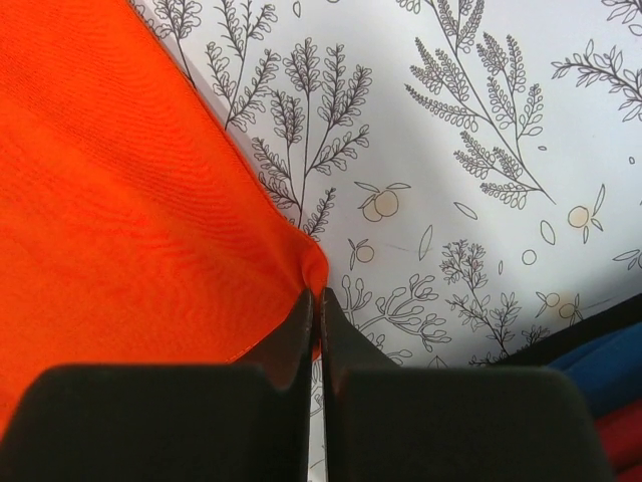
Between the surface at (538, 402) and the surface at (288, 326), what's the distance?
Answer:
roughly 7.7 cm
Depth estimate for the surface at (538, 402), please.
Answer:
roughly 3.2 cm
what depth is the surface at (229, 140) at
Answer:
roughly 13.1 cm
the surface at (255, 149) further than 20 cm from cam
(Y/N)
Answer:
N
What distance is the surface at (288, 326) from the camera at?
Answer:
roughly 10.4 cm
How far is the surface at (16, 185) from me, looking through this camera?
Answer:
roughly 13.3 cm
